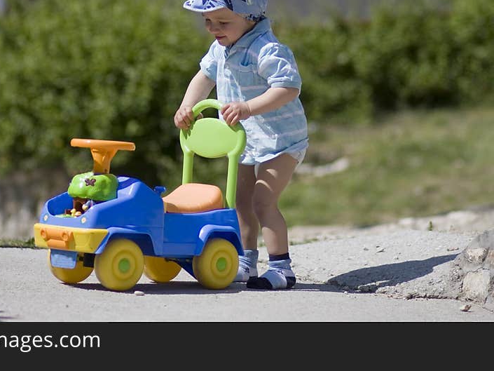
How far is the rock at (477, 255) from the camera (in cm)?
957.0
